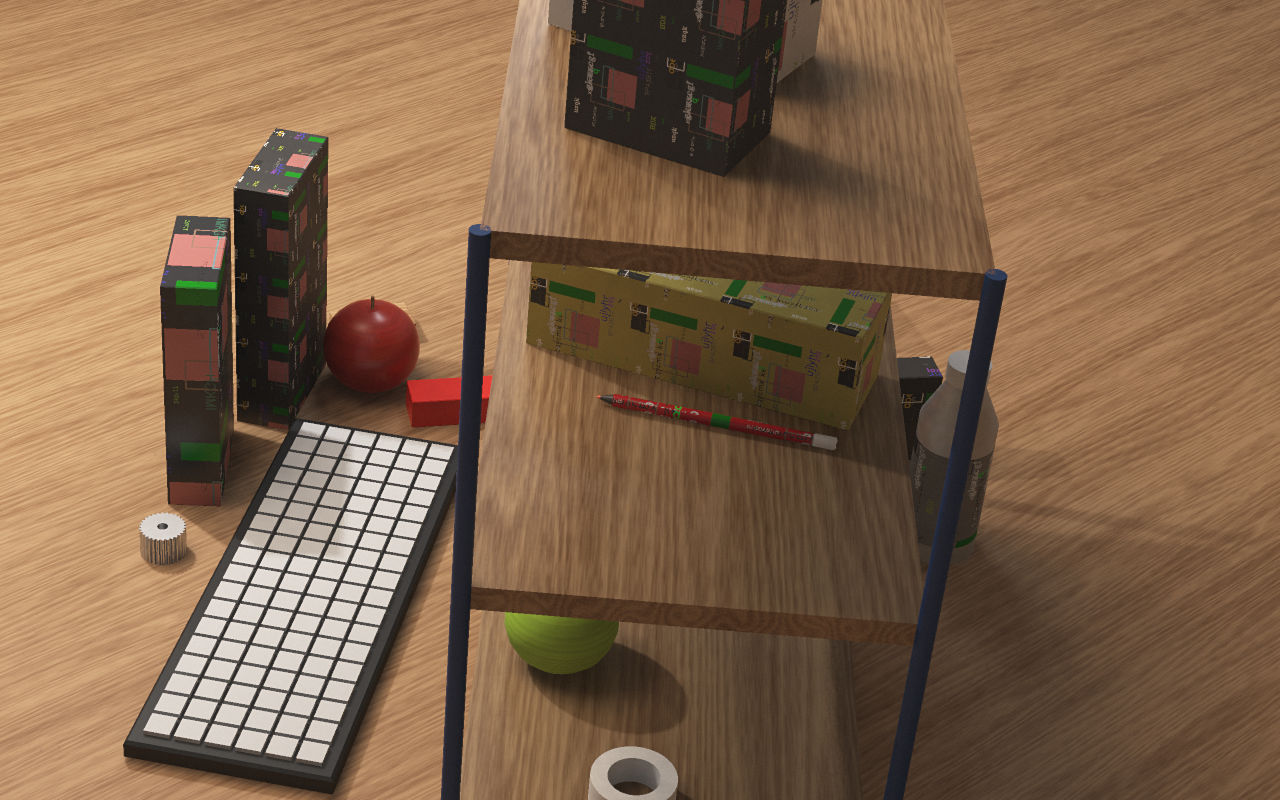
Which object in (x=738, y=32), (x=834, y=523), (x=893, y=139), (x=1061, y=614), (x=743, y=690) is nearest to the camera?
(x=738, y=32)

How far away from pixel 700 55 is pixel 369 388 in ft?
2.187

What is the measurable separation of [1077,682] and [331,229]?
75.6cm

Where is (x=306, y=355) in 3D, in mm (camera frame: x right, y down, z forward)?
(-245, -33, 1720)

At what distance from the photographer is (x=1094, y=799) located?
1454 millimetres

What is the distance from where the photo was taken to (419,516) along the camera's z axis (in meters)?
1.608

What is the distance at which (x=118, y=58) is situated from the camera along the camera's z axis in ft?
7.146

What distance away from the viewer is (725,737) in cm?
145.0

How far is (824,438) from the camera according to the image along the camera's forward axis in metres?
1.340

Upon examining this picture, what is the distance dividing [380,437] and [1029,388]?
51.8 cm

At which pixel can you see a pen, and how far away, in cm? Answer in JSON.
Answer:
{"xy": [720, 421], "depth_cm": 134.8}

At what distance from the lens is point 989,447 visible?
1593 millimetres

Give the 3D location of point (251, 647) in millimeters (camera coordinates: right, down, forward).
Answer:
(-246, 157, 1480)

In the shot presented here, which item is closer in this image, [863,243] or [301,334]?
[863,243]

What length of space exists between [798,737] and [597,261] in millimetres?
464

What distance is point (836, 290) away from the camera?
136.6cm

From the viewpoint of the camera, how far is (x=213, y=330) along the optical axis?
5.066 ft

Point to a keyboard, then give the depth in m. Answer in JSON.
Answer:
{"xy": [301, 610], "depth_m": 1.514}

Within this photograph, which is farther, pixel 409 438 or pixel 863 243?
pixel 409 438
